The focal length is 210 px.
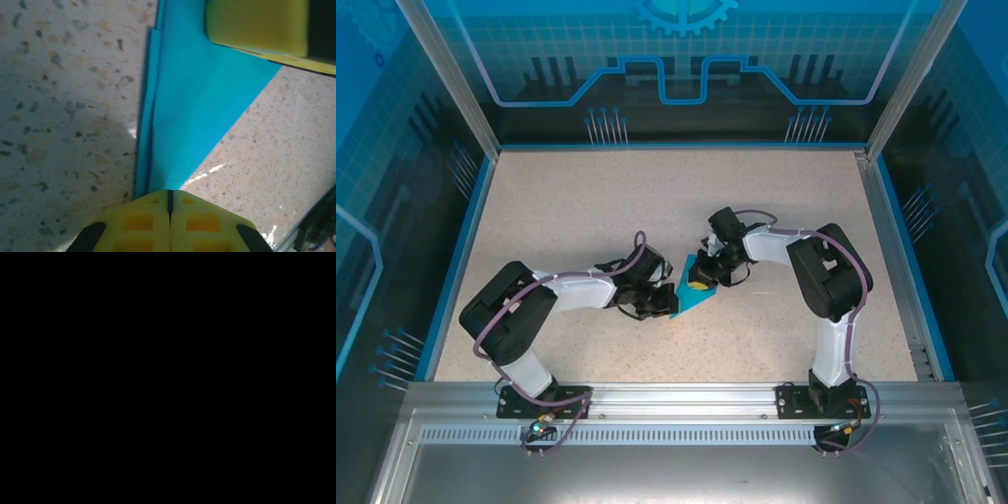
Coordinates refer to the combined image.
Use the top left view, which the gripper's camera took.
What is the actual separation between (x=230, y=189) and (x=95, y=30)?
12.4cm

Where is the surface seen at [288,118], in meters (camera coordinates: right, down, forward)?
(0.094, -0.006, 0.158)

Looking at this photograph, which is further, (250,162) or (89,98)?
(250,162)

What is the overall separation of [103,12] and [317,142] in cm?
24.5

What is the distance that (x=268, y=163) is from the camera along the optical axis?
0.161 metres

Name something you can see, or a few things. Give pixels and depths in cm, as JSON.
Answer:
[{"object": "paper", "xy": [199, 105], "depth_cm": 9.6}]

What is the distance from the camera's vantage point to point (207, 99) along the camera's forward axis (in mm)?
98

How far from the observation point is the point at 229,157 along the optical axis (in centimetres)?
12.6

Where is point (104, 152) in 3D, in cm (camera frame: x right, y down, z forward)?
(-2.3, 1.0, 7.5)

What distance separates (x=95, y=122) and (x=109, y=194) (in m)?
0.032

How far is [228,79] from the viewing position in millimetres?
102

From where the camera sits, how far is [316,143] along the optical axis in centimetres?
21.8

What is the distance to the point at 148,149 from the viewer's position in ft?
0.282

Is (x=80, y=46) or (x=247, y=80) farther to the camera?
(x=247, y=80)

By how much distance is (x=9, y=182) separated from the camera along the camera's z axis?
0.060 meters

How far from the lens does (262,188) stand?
169 millimetres

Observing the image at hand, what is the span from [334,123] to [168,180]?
0.770 feet

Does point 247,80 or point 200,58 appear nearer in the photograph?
point 200,58
